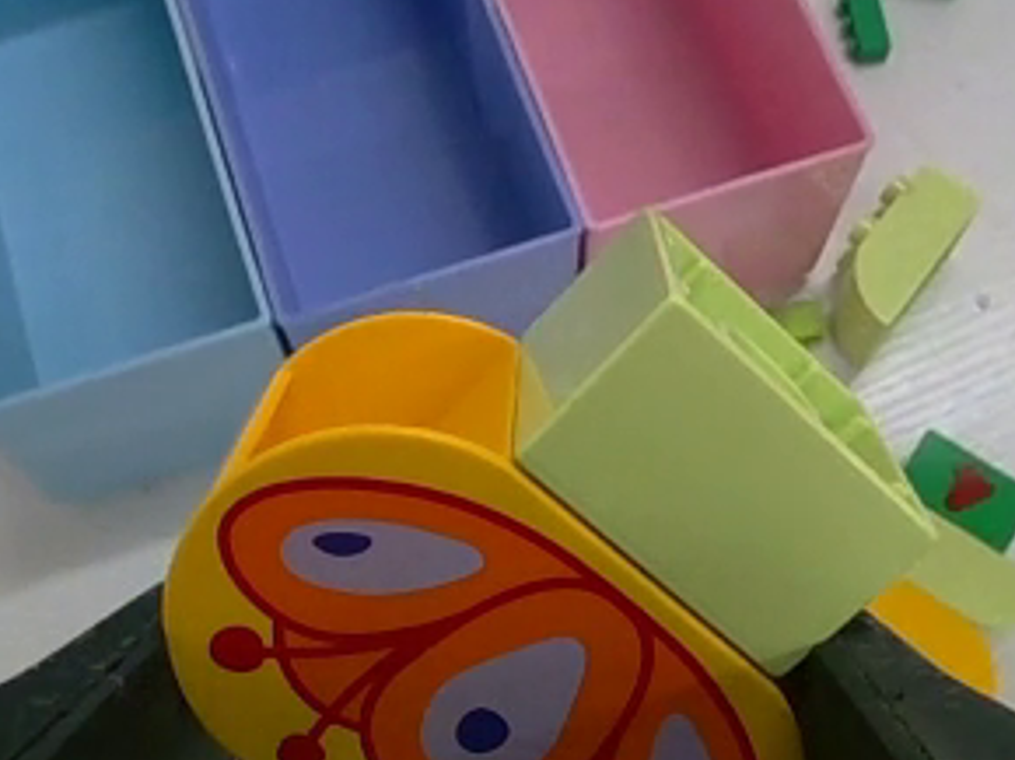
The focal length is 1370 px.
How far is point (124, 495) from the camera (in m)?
0.37
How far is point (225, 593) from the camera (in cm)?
11.5
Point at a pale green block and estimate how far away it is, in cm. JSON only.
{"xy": [687, 425], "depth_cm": 11.0}
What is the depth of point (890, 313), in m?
0.36
